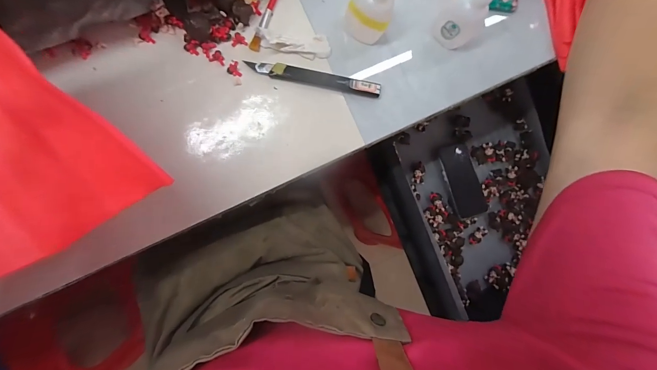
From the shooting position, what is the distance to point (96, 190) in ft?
0.659

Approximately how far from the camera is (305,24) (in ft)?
1.096

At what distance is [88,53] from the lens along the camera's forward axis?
299 millimetres

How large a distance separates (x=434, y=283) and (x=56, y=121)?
582 millimetres

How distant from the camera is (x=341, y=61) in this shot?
343 mm

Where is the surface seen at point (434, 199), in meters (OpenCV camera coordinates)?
(0.228, 0.030, 0.661)

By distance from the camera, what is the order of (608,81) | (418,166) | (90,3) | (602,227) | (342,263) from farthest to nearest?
(418,166)
(342,263)
(90,3)
(608,81)
(602,227)

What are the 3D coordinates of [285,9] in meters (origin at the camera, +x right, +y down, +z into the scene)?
(-0.046, -0.188, 0.330)

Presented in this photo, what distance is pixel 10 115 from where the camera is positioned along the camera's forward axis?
0.176 meters

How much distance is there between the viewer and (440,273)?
1.827ft

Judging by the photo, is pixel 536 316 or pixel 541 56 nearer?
pixel 536 316

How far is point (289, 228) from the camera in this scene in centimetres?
46.9

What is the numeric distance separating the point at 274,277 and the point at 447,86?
32.6 cm

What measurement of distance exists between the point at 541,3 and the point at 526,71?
8.6cm

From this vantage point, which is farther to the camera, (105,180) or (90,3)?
(90,3)

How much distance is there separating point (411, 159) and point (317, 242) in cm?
29.5

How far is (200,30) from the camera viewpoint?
0.304 meters

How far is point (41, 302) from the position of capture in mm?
742

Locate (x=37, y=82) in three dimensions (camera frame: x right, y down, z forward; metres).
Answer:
(-0.158, -0.055, 0.167)

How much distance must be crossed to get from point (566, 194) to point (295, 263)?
0.332 m

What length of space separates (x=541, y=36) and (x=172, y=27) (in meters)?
0.429

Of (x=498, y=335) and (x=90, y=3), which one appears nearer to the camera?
(x=498, y=335)

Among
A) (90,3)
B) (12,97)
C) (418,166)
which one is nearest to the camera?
(12,97)
